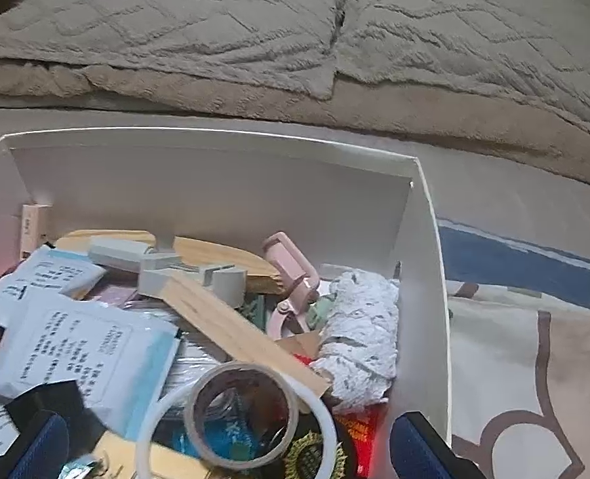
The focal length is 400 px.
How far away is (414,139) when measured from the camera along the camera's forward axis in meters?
0.573

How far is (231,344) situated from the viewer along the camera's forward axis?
0.185m

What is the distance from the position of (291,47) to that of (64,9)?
1.380 feet

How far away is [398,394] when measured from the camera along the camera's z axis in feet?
0.581

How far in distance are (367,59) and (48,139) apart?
46.3 cm

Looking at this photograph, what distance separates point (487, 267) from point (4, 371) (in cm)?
38.0

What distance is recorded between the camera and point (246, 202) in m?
0.268

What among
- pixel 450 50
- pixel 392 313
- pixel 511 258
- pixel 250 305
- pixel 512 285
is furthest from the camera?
pixel 450 50

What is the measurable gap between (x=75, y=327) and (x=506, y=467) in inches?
10.32

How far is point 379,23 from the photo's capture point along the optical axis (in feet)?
1.813

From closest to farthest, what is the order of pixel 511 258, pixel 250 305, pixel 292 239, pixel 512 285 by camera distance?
pixel 250 305
pixel 292 239
pixel 512 285
pixel 511 258

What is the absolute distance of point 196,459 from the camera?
142mm

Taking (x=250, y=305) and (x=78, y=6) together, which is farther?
(x=78, y=6)

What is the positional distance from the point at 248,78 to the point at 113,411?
51.4 centimetres

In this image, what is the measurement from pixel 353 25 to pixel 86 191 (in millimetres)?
501

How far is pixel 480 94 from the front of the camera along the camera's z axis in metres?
0.558

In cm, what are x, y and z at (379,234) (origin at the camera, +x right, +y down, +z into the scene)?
(5.6, -0.4, 26.3)

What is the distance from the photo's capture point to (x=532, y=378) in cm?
24.9

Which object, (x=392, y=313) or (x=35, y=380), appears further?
(x=392, y=313)

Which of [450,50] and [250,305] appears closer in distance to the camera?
[250,305]

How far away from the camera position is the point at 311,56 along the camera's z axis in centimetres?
56.0

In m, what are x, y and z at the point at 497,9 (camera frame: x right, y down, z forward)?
(0.364, -0.410, 0.560)

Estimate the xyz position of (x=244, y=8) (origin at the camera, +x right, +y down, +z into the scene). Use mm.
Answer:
(-64, -368, 561)
